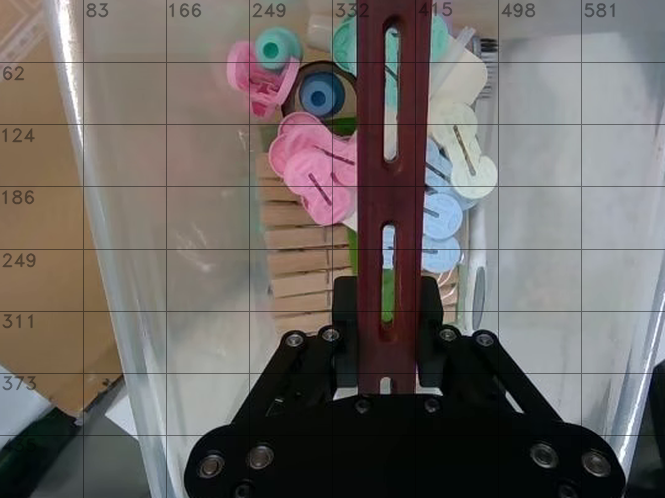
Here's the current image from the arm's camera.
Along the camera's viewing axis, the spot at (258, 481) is 4.1 inches out.
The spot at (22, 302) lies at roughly 16.5 inches from the camera.
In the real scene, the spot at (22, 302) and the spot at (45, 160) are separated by 5.0 inches, point to point.
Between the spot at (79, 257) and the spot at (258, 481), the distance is 14.3 inches.
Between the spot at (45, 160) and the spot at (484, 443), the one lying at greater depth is the spot at (45, 160).
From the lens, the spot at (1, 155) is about 14.8 inches away.
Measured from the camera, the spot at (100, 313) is 16.8 inches away.
